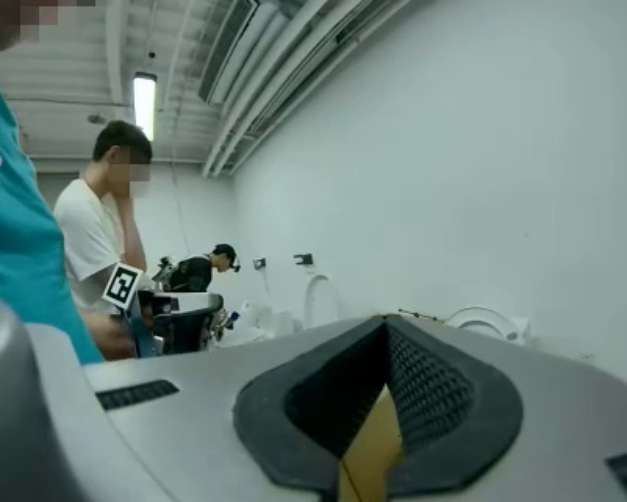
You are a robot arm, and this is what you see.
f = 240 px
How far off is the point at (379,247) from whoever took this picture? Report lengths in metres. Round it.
About 1.5 metres.
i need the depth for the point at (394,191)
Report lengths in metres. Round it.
Its depth is about 1.3 metres.
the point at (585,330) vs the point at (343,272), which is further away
The point at (343,272), by depth.
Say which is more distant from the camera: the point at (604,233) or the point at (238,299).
I think the point at (238,299).
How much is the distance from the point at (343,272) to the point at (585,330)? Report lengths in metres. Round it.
About 1.5 metres, straight-line.
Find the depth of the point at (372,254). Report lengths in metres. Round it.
1.5 metres or so.
